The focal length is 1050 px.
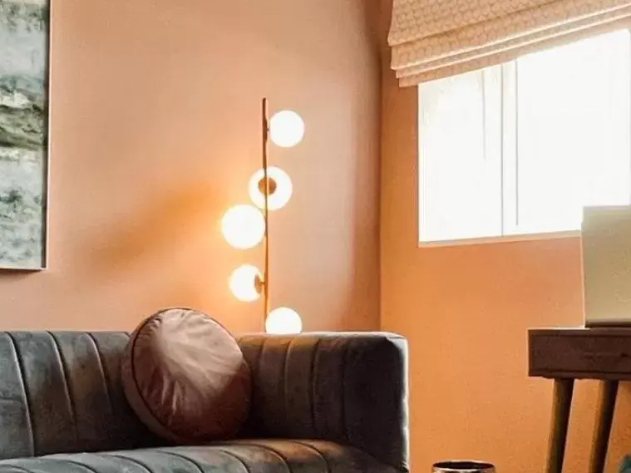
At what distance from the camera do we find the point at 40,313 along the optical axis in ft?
10.8

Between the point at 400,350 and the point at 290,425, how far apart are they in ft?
1.25

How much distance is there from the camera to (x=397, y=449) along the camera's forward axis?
2.85m

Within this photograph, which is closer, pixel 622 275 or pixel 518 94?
pixel 622 275

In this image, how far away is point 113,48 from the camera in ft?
11.7

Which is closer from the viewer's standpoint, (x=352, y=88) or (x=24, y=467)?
(x=24, y=467)

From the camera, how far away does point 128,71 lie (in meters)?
3.59

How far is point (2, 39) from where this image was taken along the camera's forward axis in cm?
324

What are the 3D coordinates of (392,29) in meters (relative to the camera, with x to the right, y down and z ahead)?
(0.31, -0.84, 4.36)

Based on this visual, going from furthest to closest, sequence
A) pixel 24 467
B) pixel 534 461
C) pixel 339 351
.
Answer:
pixel 534 461 > pixel 339 351 > pixel 24 467

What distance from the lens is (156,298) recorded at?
11.9 feet

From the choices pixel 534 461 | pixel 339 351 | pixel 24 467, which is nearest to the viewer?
pixel 24 467

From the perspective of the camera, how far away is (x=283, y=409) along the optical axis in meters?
2.96

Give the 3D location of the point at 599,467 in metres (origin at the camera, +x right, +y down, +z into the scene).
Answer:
(0.92, 0.75, 3.42)

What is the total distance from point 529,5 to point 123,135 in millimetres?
1517

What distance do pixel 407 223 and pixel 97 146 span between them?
4.61 ft

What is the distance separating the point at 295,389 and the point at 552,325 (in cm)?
122

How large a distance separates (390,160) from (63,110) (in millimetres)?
1516

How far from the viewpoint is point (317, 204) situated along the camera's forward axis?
4180mm

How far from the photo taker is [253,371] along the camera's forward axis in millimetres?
3081

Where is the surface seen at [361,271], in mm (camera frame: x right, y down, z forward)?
(185, 145, 4329)

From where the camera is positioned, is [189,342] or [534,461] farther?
[534,461]

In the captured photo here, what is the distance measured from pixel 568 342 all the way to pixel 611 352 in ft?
0.47
